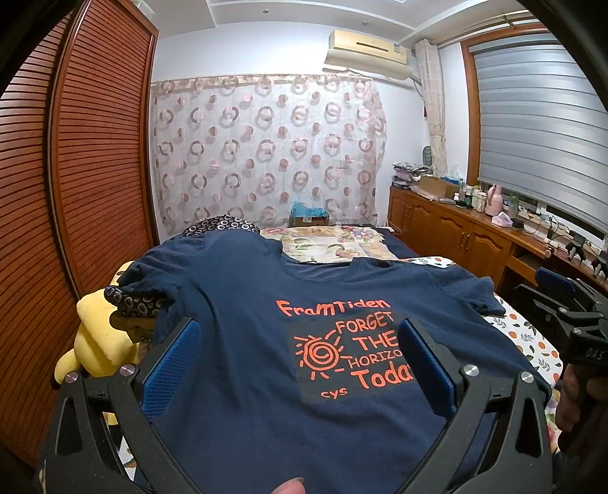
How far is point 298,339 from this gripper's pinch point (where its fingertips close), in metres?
0.18

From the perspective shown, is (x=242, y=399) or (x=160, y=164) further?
(x=160, y=164)

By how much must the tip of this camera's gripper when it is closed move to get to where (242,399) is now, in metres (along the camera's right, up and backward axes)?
(-0.059, -0.117, -0.079)

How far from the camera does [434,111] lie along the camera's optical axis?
164.8cm

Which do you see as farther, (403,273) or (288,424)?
(403,273)

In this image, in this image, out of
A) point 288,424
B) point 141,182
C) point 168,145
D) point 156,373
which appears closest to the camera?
point 156,373

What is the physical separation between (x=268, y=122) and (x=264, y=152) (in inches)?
11.41

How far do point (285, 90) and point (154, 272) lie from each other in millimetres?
2115

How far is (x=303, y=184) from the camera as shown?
2111 mm

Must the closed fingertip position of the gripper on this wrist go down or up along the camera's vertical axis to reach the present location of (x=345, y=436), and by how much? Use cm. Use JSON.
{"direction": "down", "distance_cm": 14.2}

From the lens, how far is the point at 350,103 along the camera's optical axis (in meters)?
1.86

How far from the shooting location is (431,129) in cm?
176.1

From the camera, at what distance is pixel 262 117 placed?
1822 mm

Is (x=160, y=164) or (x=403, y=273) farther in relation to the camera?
(x=160, y=164)

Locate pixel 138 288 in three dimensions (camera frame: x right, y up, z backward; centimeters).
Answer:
(-20.4, -4.2, -24.8)

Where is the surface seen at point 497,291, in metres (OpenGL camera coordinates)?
(1.220, -0.219, -1.043)

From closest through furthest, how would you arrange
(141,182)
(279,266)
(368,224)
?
1. (279,266)
2. (141,182)
3. (368,224)

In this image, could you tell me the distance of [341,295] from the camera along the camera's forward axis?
1.289 ft

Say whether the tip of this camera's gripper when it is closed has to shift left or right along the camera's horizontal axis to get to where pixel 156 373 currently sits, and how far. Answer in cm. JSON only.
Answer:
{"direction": "left", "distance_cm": 5.2}

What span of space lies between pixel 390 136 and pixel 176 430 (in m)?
2.55

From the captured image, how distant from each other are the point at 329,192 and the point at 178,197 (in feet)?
4.73

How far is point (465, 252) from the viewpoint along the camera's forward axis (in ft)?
4.32

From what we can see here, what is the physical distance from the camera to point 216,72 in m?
1.57

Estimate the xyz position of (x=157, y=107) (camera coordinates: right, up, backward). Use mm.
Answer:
(-1336, 1395, -1585)

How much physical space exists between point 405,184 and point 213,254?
7.067 ft

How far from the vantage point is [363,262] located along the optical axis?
49.7 centimetres

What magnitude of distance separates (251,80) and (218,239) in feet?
6.67
